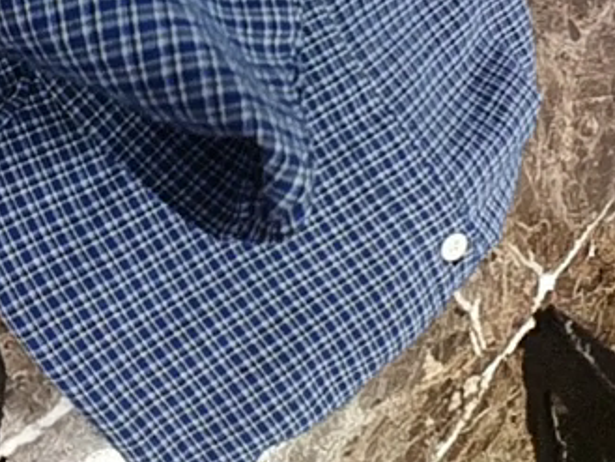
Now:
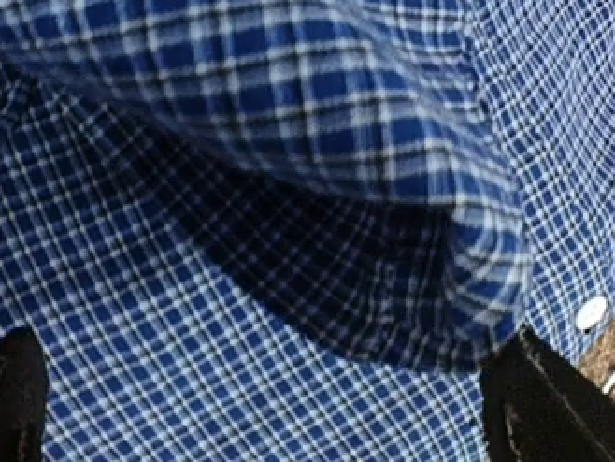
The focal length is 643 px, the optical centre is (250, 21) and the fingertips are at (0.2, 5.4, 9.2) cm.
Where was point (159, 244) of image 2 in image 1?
[117, 183]
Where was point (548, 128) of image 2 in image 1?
[401, 106]
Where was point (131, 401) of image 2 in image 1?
[101, 296]
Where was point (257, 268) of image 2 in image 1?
[173, 188]
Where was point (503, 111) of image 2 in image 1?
[360, 93]
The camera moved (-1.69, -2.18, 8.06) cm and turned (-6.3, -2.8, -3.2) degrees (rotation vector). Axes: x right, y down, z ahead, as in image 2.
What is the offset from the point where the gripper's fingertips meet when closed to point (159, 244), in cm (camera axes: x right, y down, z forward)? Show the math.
Same point in image 1: (117, 183)
Lens distortion: small
With the camera's turn undone = (117, 183) rotated by (6.3, 2.8, 3.2) degrees = (145, 102)
Shift in y = 102 − 244 = -142 px
Pixels from centre = 102 − 21 = 81 px
Depth = (focal length × move down − pixels from centre × move ahead) / shift = (643 × (-2.18) − 81 × 8.06) / (-142) = (-1401.74 − 652.86) / (-142) = -2054.6 / (-142) = 14.5 cm
Right of the camera ≈ -2.1 cm
Down from the camera ≈ 5.2 cm
From the fingertips = (right, down, depth) − fingertips = (-2.1, 5.2, 14.5) − (0.2, 5.4, 9.2) = (-2.3, -0.2, 5.3) cm
Between the fingers? no
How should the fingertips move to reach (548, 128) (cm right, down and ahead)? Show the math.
Same point in image 1: (401, 106)
Lens distortion: too large to triangulate
Depth by eye ≈ 18.0 cm
Right of the camera ≈ 9.1 cm
Down from the camera ≈ 3.3 cm
From the fingertips = (right, down, depth) − fingertips = (9.1, 3.3, 18.0) − (0.2, 5.4, 9.2) = (8.9, -2.1, 8.8) cm
Between the fingers? no
